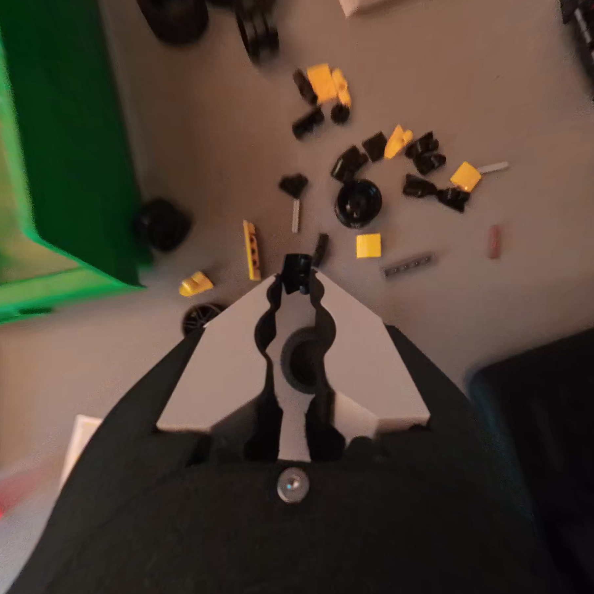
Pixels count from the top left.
**Question:** From the camera, how far is the surface at <338, 161> (millimetres)? Reply in plain English.
**Answer:** That's 191mm.

**Question:** Given the surface at <284, 211> and the surface at <333, 293>, return the one closer to the camera. Reply in plain English.
**Answer:** The surface at <333, 293> is closer.

**Question:** What's the camera depth reading for the surface at <127, 324> (millimetres)? Reply in plain English.
**Answer:** Close to 196mm.

**Question:** Is it the surface at <185, 420> or the surface at <282, 341> that's farther from the camera? Reply in plain English.
**Answer:** the surface at <282, 341>

**Question:** Could you work out the distance between the surface at <282, 341> and the surface at <338, 161> (millimetres)? Reply in plain English.
**Answer:** Close to 137mm.

